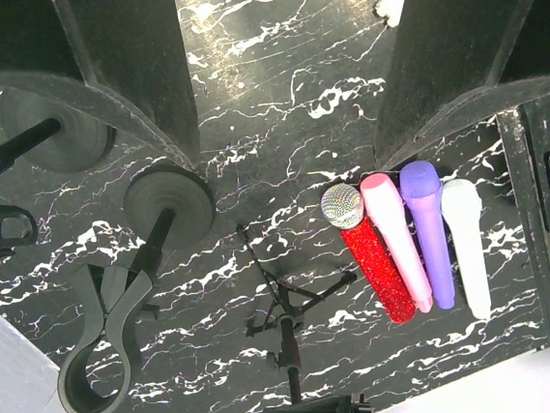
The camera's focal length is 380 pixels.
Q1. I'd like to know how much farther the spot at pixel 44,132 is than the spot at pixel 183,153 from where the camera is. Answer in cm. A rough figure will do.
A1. Around 25 cm deeper.

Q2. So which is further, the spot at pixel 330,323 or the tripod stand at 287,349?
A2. Farther: the spot at pixel 330,323

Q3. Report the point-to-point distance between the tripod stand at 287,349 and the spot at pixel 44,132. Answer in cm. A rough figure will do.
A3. Roughly 33 cm.

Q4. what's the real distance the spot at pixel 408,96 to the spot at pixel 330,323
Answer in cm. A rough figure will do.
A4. About 51 cm.

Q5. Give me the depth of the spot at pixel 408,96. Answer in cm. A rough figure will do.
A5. Close to 11 cm.

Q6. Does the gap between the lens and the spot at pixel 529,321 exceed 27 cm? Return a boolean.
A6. True

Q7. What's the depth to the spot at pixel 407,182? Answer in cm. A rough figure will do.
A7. 44 cm.

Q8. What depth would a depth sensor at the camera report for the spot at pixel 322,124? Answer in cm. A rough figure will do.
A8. About 44 cm.

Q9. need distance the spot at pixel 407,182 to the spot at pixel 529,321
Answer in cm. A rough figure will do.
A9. 37 cm or so.

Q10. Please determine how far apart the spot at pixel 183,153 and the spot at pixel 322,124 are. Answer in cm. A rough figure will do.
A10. approx 34 cm

